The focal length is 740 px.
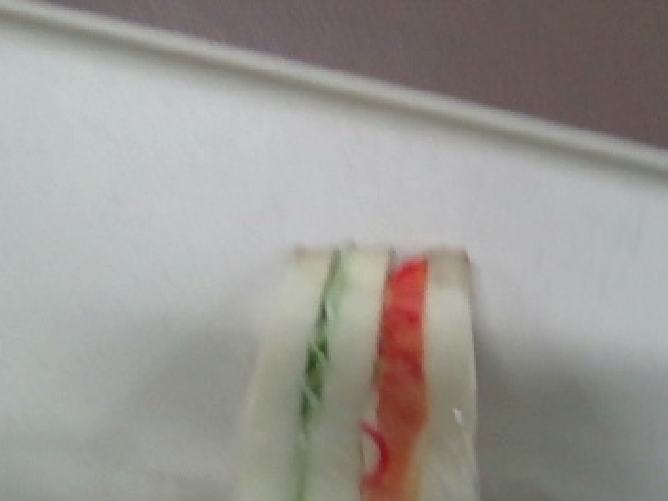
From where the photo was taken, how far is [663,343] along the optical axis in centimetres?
19.9

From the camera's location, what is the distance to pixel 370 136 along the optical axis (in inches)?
7.81

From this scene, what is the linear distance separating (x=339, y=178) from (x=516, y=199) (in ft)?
0.158

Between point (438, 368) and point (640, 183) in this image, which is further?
point (640, 183)

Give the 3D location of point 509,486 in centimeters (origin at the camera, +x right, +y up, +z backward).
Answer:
(4.9, -6.6, -20.2)

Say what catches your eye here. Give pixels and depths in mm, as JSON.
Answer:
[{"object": "sandwich", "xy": [354, 492], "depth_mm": 145}, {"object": "tray", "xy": [10, 244], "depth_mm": 201}]

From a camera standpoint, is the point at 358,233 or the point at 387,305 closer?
the point at 387,305

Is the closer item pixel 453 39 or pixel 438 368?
pixel 438 368

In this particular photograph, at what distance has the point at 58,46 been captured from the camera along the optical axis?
0.653ft

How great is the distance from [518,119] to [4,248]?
0.141 m

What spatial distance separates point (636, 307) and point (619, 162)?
0.040m

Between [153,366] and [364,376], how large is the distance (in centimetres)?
7.0

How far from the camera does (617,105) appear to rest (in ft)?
0.646

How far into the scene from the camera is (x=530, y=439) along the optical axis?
20.1 cm

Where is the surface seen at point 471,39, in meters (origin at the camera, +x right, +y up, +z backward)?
(0.037, 0.056, -0.197)

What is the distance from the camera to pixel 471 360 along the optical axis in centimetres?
16.6

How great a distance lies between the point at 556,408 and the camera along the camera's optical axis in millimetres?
200

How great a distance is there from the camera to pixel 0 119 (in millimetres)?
200
